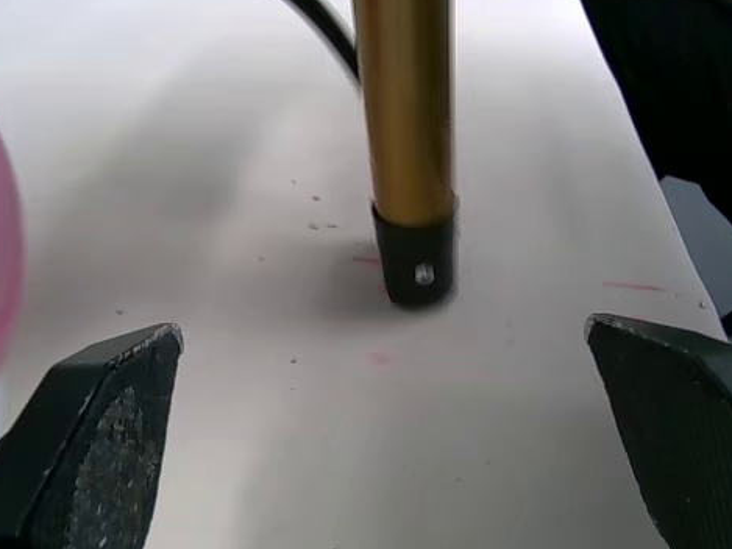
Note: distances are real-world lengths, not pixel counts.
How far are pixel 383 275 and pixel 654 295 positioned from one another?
100mm

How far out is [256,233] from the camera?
0.25 m

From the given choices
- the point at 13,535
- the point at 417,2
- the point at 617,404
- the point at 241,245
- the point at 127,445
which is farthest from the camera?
the point at 241,245

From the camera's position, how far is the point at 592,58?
1.367 feet

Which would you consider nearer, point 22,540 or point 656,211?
point 22,540

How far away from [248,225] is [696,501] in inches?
7.92

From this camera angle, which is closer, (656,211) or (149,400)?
(149,400)

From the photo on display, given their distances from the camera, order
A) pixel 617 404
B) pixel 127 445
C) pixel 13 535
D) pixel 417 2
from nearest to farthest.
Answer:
1. pixel 13 535
2. pixel 127 445
3. pixel 617 404
4. pixel 417 2

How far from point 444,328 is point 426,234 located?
36 mm

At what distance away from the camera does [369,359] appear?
20.0cm

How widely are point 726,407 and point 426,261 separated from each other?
0.442 ft

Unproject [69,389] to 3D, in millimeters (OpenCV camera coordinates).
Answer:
(-34, 13, 67)

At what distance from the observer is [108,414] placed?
0.226 feet

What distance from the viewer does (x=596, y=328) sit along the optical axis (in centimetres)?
10.6

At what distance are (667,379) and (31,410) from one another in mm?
78

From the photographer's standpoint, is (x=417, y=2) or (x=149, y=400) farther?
(x=417, y=2)

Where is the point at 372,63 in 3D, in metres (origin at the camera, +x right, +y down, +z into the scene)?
(0.001, -0.056, 0.164)

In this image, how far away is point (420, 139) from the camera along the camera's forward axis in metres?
0.18

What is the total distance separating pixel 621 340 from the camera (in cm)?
9.7

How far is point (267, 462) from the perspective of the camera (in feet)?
0.56

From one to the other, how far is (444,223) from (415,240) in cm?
1.0

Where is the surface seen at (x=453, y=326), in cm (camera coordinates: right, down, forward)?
(2.9, 1.8, 21.4)

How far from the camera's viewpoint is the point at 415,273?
0.21m
